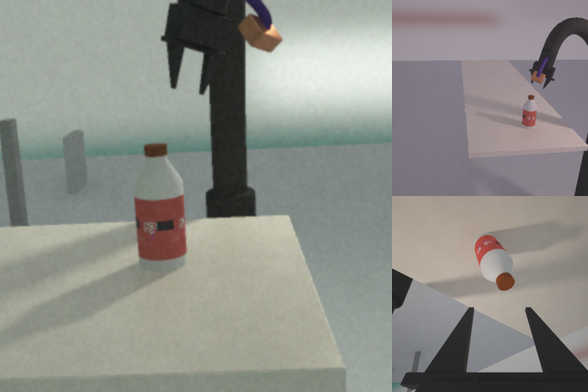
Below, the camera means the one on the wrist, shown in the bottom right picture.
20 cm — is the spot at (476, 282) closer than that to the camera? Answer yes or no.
No
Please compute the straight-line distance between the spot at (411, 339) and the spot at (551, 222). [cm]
About 223.3 cm
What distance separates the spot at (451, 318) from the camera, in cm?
About 157.6 cm
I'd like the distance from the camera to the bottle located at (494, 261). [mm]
About 185 mm
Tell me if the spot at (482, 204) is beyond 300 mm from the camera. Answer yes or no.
No
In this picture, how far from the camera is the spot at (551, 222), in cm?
About 28.5 cm
